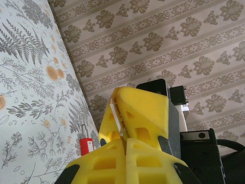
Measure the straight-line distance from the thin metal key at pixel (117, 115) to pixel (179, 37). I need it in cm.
~51.4 centimetres
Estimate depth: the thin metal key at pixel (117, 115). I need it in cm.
~9.2 centimetres
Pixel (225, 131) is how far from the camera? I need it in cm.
~53.3 centimetres
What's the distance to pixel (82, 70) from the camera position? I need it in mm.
~574 millimetres
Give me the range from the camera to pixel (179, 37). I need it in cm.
~51.8 centimetres
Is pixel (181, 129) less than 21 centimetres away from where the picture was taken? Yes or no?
Yes
